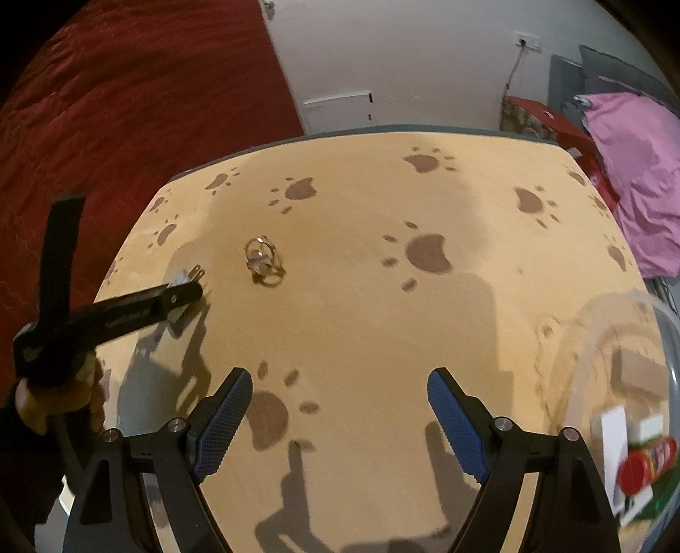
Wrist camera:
The surface at [460, 373] vs the surface at [337, 102]: is the first one nearer the camera? Format: JSON Answer: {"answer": true}
Which of the surface at [490, 138] or the surface at [337, 394] is the shorter distance from the camera? Format: JSON Answer: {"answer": "surface at [337, 394]"}
Compute the depth of the surface at [556, 364] in camera coordinates. [cm] Format: JSON Answer: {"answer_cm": 13.9}
Going by depth from the camera, is the surface at [205, 425] the nearer one relative to the surface at [307, 517]? Format: JSON Answer: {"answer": true}
How much distance lies between the surface at [337, 102] and the surface at [490, 138], point to point, in cm? Format: JSON Answer: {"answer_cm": 132.1}
I'd like to know the distance between the surface at [307, 517] and the surface at [337, 394]. [cm] Format: JSON Answer: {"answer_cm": 9.1}
Distance of the surface at [556, 364] relative to the surface at [205, 425], in cm? Format: JSON Answer: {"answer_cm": 21.2}
